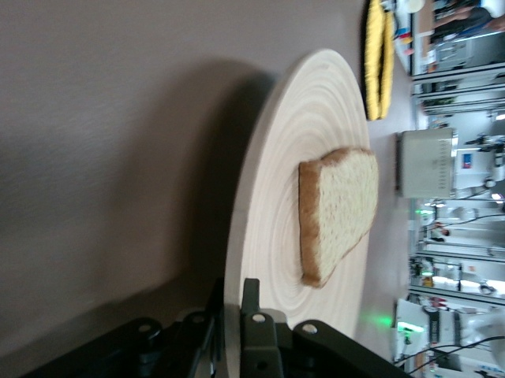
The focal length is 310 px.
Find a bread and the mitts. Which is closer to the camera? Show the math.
Bread: pixel (339, 213), depth ≈ 29.3 cm
Mitts: pixel (378, 59), depth ≈ 61.8 cm
Depths: 29.3 < 61.8
Answer: bread
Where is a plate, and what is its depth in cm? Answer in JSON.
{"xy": [316, 142], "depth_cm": 26.7}
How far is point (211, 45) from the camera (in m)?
0.184
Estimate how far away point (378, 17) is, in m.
0.577
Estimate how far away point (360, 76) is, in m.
0.550
